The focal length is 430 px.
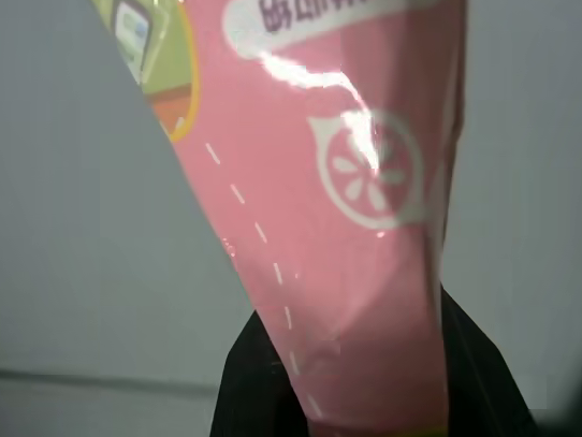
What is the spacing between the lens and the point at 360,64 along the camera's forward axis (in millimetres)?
51

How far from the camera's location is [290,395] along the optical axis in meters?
0.063

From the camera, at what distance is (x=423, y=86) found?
0.168ft

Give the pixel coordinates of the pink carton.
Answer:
(328, 178)

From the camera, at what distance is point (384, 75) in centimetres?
5.0

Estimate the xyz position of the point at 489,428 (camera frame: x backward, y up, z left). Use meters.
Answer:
(-0.058, -0.029, -0.028)

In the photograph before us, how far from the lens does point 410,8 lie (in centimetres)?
4.8

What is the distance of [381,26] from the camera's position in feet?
0.159

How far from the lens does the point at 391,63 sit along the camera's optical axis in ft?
0.164

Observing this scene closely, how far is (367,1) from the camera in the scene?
0.048 m

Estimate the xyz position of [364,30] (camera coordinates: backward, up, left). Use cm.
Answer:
(-4.9, 2.2, -0.9)
